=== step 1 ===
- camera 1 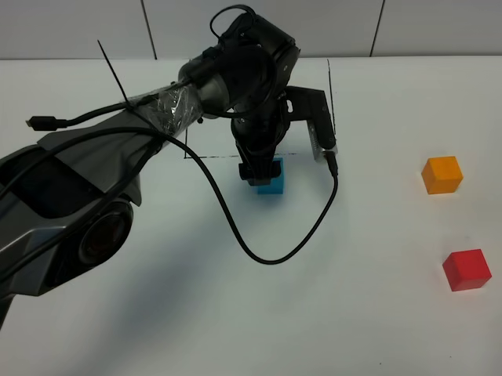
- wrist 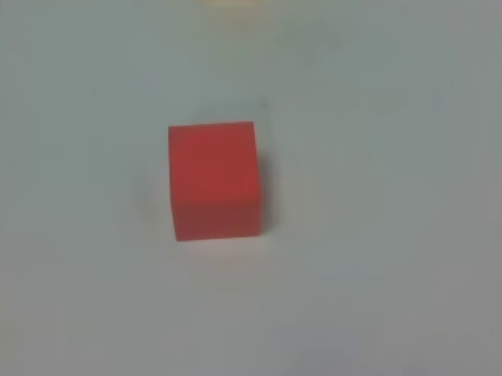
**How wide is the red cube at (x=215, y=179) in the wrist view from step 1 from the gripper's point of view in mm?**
Close to 39mm.

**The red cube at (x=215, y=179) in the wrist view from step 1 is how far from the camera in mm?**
Maybe 345mm.

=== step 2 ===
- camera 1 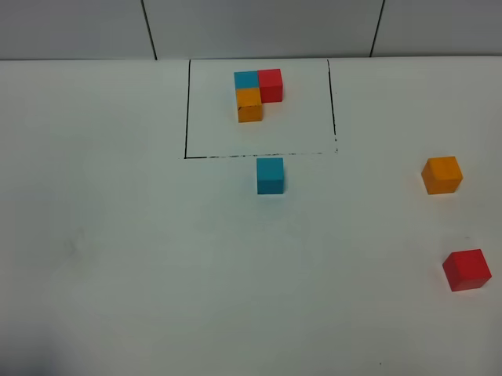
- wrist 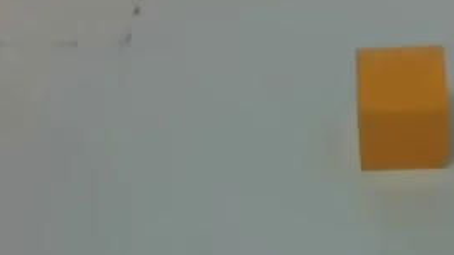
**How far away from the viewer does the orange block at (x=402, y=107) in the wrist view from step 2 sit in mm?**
429mm from the camera.

